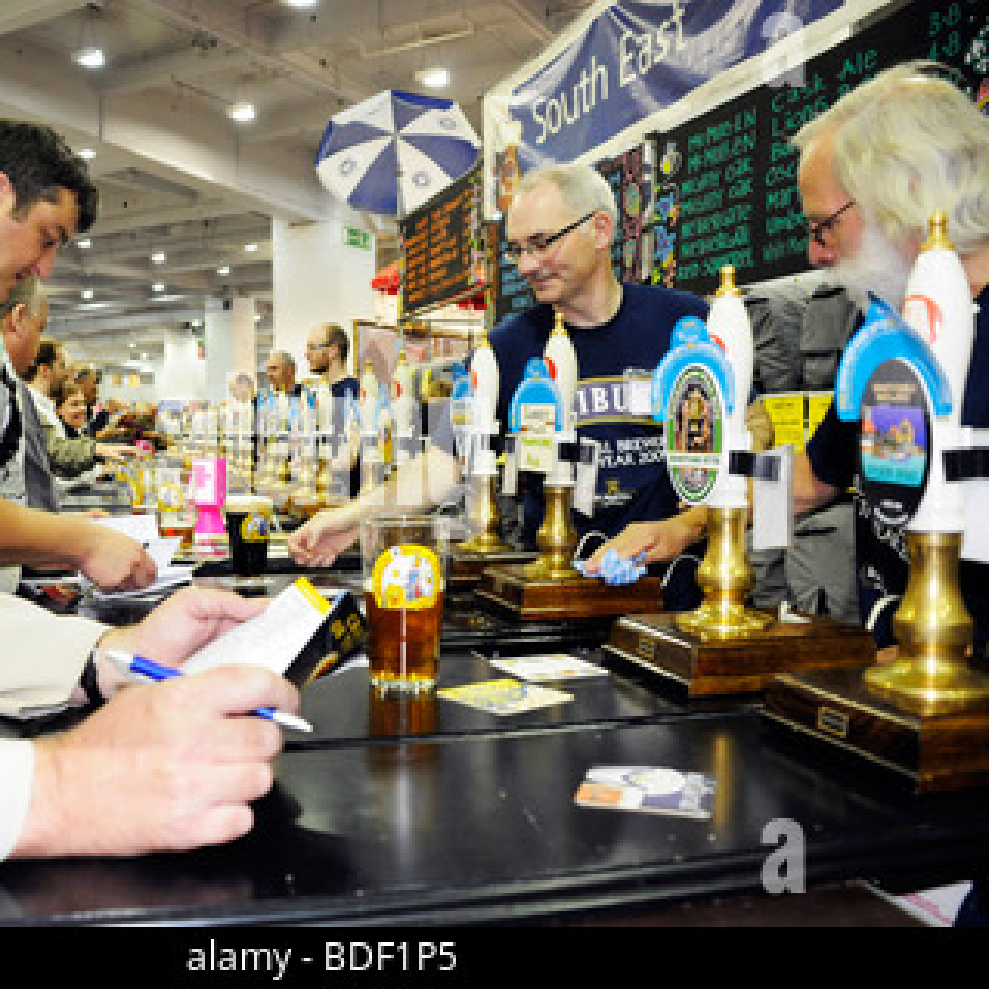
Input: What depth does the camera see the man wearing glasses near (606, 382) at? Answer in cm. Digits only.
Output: 198.0
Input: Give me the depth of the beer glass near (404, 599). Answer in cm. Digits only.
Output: 115.3
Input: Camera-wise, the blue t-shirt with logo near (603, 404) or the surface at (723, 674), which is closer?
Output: surface at (723, 674)
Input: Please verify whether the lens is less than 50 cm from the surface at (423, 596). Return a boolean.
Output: false
